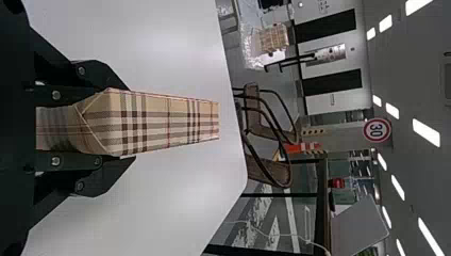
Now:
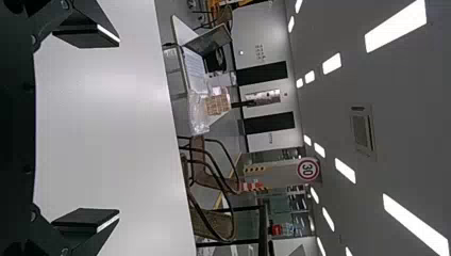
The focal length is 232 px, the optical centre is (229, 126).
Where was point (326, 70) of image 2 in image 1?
[409, 11]
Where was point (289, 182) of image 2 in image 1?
[352, 147]
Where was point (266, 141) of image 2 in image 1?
[327, 103]
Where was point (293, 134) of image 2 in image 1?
[359, 95]
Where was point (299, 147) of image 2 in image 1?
[366, 109]
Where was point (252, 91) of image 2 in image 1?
[312, 48]
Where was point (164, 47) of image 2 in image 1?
out of view
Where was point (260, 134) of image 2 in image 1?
[320, 96]
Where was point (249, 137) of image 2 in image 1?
[308, 98]
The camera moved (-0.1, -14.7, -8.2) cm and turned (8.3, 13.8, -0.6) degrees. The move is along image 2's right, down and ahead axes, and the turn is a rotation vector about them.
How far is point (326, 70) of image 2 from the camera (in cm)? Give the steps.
In image 1: (409, 11)
Lens distortion: small
Corrected for the turn = (409, 11) rotated by (-8.3, -13.8, 0.6) degrees = (327, 64)
Parallax in y = 64 - 70 = -6 px, too small to triangulate
Depth ≈ 560.9 cm
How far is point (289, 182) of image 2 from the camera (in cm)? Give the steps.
In image 1: (352, 147)
Lens distortion: small
Corrected for the turn = (352, 147) rotated by (-8.3, -13.8, 0.6) degrees = (289, 179)
Parallax in y = 179 - 182 = -3 px, too small to triangulate
Depth ≈ 790.0 cm
